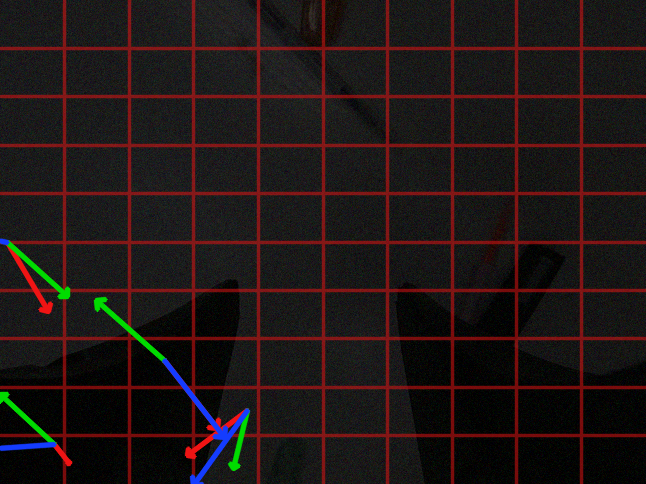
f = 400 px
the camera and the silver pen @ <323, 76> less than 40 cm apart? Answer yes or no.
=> Yes
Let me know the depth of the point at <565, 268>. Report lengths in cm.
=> 26.3 cm
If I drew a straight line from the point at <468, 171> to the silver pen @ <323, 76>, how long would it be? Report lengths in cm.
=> 11.1 cm
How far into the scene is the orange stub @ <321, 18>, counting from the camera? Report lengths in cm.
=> 23.2 cm
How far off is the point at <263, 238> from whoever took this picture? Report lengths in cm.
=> 28.7 cm
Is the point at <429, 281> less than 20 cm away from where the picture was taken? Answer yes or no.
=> No
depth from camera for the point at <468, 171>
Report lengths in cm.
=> 25.4 cm
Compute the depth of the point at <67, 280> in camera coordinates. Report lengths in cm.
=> 32.3 cm
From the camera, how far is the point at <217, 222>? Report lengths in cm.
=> 28.9 cm
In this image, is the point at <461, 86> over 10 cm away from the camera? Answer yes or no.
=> Yes
